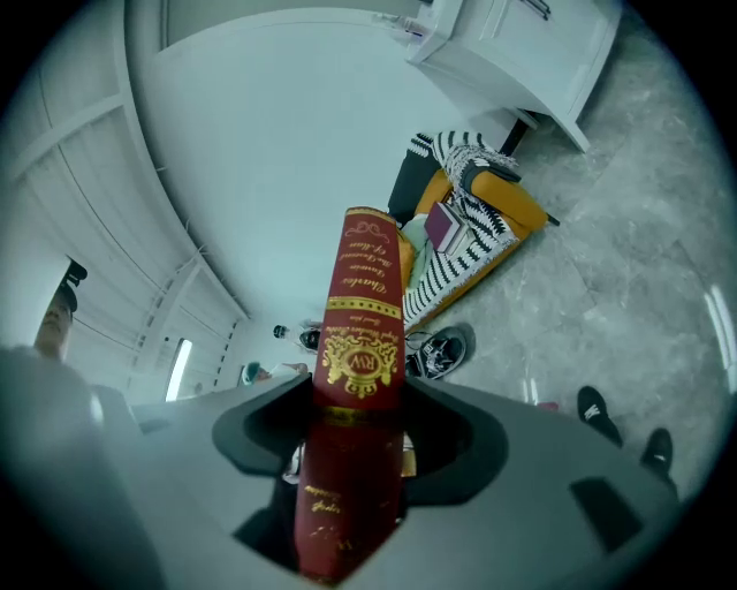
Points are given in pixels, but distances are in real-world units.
The vector from the spot at pixel x=366, y=258 to the spot at pixel x=343, y=388 has a length of 7.5 cm.
Measured in 3D, the distance from the spot at pixel x=221, y=353 to the spot at pixel x=492, y=154 is 429.9 cm.
The range from the camera to the spot at pixel x=492, y=154 is 41.4 cm.
In this photo, of the spot at pixel x=477, y=275 and the spot at pixel x=503, y=201, the one closer to the camera is the spot at pixel x=503, y=201.
The distance from the spot at pixel x=510, y=315 to the spot at pixel x=503, y=201 is 60.8 cm.
